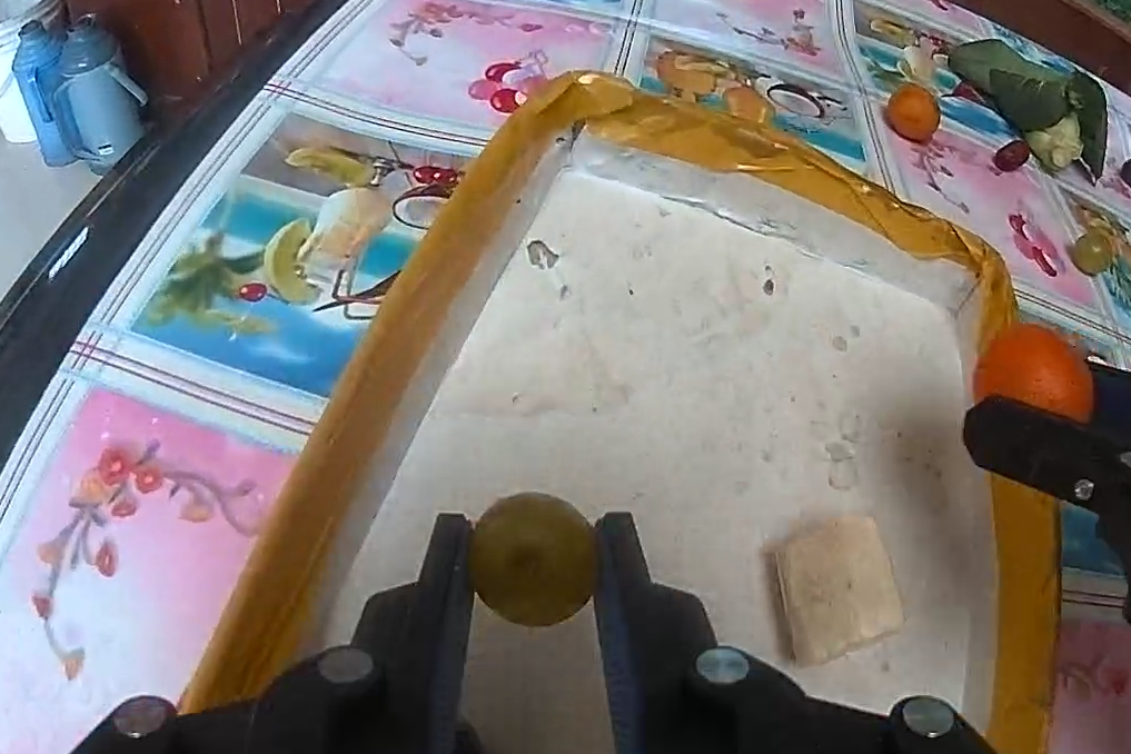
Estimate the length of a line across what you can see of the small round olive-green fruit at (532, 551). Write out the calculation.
Actual size ≈ 2.3 cm
Edges: (529, 627), (536, 493)
Size in the image = √((536 - 529)² + (627 - 493)²) = 134 px
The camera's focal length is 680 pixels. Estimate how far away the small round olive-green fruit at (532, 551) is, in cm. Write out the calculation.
Distance = focal length × actual size / size in the image = 680 × 2.3 / 134 = 11.7 cm
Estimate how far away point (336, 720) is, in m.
0.07
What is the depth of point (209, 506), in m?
0.17
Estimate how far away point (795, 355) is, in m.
0.22
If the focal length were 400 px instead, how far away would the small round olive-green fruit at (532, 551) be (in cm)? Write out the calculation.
Distance = focal length × actual size / size in the image = 400 × 2.3 / 134 = 6.9 cm
